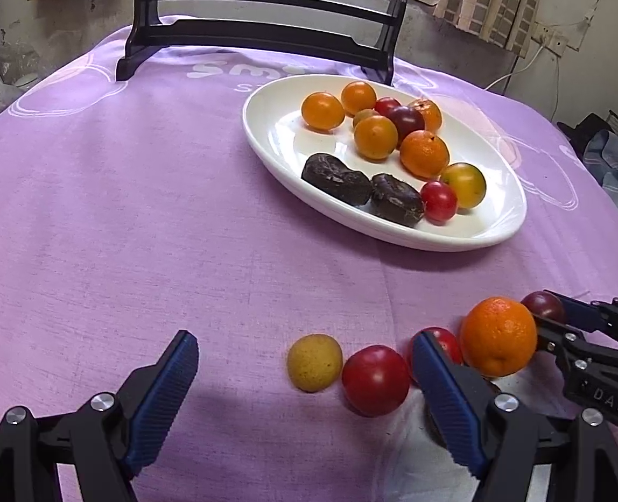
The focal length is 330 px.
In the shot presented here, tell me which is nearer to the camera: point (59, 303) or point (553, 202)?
point (59, 303)

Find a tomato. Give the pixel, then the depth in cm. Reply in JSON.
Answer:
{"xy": [376, 377], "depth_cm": 13.2}

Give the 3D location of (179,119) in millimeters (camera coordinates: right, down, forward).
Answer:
(-117, -120, 268)

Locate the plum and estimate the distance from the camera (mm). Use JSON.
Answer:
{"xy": [543, 307], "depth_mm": 171}

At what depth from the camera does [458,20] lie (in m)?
0.674

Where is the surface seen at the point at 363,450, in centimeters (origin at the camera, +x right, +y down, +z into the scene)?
(2.5, 9.2, 13.1)

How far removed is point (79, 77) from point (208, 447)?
42.8 cm

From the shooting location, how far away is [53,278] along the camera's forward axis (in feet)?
0.483

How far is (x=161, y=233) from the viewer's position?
0.186m

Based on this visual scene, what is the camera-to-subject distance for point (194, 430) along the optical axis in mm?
122

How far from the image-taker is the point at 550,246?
267 mm

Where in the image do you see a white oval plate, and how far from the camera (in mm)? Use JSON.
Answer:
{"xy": [286, 133], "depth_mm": 275}

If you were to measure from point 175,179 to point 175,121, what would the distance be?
3.28 inches

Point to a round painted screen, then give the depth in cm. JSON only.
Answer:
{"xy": [266, 36], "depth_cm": 37.7}

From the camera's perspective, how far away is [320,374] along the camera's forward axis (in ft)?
0.442

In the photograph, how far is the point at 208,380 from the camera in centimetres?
13.9

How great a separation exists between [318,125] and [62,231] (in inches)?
8.81

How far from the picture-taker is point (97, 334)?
0.137 metres

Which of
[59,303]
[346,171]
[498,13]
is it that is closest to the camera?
[59,303]

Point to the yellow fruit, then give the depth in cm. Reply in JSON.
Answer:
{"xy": [313, 360], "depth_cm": 13.6}

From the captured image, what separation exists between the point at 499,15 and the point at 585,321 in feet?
3.109

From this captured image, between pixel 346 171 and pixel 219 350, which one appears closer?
pixel 219 350
